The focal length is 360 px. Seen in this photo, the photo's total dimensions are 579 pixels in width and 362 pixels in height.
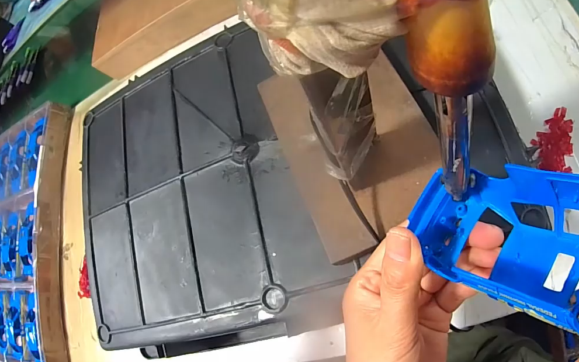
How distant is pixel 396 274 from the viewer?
0.482 ft

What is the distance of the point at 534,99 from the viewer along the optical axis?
0.29m

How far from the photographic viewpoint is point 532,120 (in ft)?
0.96

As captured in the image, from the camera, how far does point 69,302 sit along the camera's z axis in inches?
18.12

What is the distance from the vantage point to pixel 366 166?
234 millimetres

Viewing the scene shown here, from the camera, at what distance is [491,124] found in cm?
23.0
